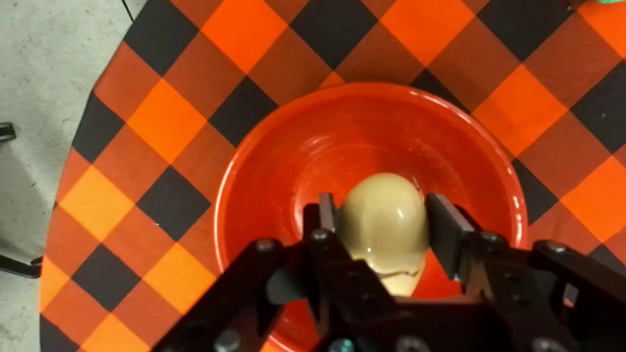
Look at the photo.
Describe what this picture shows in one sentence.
A black robotic gripper holds a pale, egg-like object over a red bowl on a table with an orange and black checked covering.
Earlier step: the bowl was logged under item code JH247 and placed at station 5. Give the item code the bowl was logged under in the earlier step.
JH247
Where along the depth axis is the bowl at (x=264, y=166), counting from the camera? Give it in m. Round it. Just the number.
0.21
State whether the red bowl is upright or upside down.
Upright
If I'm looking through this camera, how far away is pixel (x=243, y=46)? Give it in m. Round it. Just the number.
0.23
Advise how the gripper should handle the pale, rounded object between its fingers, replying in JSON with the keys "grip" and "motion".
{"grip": "gentle and even on both sides, in case it is fragile", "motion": "slow and steady, keeping it low over the bowl before letting go"}
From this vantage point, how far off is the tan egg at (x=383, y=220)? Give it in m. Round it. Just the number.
0.15
